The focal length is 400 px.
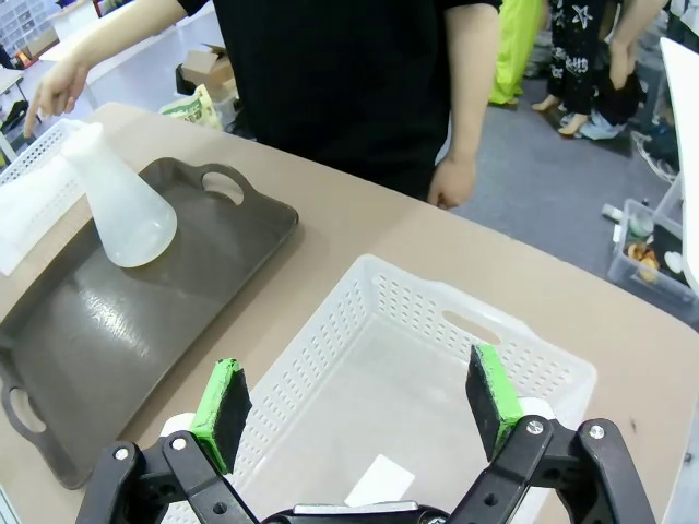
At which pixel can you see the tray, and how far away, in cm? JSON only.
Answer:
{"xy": [132, 329], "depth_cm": 39.2}

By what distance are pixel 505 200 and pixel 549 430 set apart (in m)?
1.772

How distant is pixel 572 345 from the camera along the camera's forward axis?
341 mm

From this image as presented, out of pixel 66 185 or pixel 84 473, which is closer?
pixel 84 473

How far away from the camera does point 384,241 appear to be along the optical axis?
43.5 centimetres

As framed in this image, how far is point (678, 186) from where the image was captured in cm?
120.3

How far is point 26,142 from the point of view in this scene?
195.6 cm

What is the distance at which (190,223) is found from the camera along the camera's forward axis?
0.474 m

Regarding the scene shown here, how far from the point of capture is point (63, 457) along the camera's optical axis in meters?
0.302

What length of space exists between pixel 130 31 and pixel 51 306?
41.5 centimetres

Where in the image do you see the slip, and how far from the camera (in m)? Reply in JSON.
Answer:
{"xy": [377, 480], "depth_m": 0.293}

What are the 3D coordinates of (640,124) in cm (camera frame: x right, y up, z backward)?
(188.4, 96.0, -194.8)

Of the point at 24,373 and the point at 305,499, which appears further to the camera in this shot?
the point at 24,373

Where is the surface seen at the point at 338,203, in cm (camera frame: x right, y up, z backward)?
(-1.5, 8.4, -47.5)

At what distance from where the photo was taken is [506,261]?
0.404m

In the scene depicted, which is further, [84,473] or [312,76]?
[312,76]

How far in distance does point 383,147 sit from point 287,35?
0.212 meters

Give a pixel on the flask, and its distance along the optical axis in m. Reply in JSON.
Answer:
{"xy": [118, 213], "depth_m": 0.381}

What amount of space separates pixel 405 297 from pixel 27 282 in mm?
548

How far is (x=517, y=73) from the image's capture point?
1.908 meters
